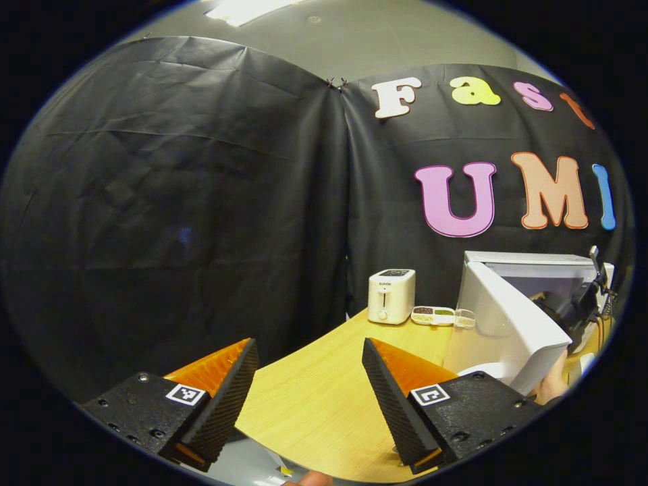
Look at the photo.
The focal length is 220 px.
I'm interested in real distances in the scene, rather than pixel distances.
Query: What's the straight distance from point x=429, y=314 over to point x=485, y=246?
Result: 33.1cm.
Query: Locate the white toaster with one point.
Result: x=391, y=296
Query: Tell me how far into the scene the wooden table at x=318, y=399 sits, measured from the camera.
Result: 26.3cm.
